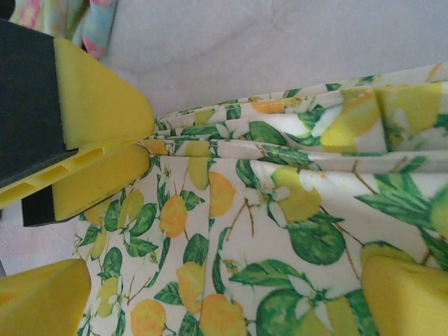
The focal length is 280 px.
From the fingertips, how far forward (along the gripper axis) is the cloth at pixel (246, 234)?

2.1 centimeters ahead.

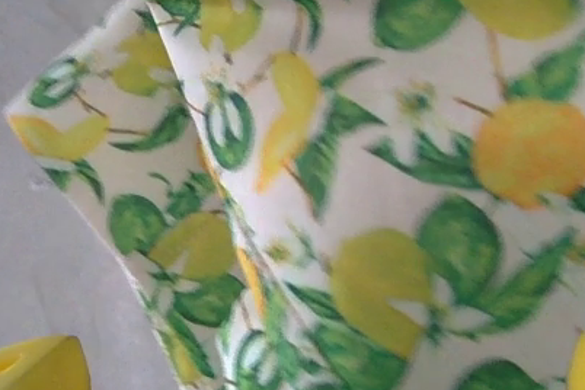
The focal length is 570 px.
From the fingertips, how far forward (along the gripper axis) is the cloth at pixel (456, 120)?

4.2 centimeters ahead.

